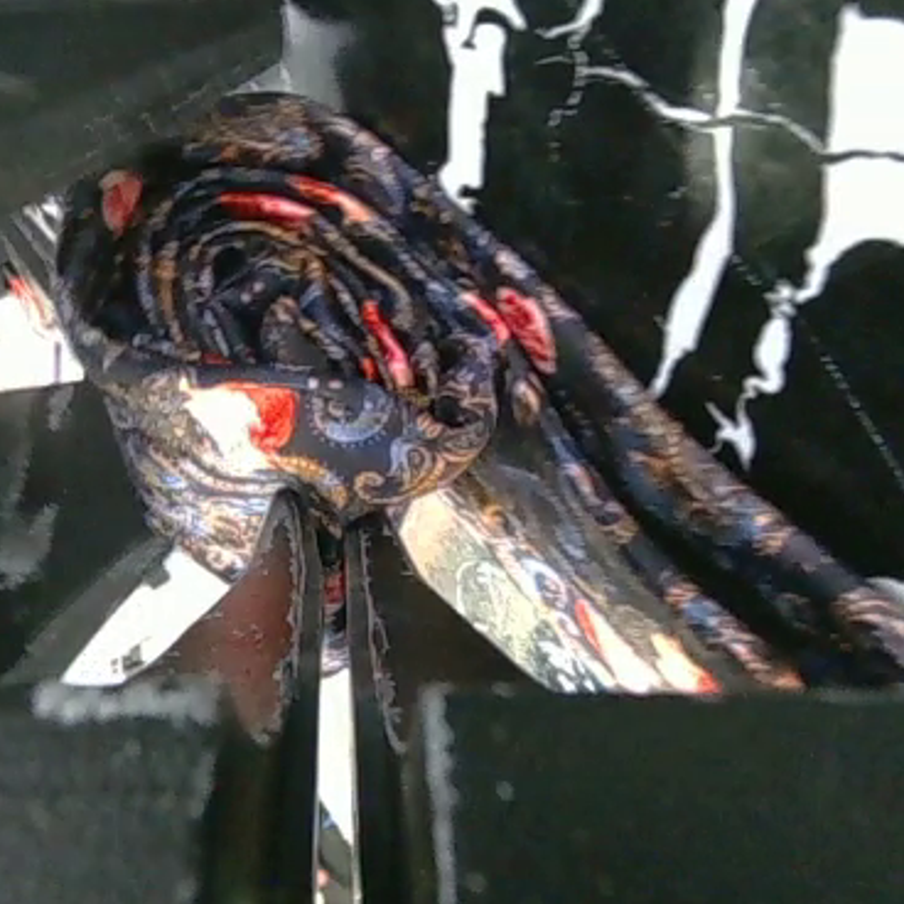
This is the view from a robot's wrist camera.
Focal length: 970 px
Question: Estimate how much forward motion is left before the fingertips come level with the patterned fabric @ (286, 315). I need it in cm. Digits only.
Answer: 0.7

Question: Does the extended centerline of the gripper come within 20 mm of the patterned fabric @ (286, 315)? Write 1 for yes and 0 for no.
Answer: 0

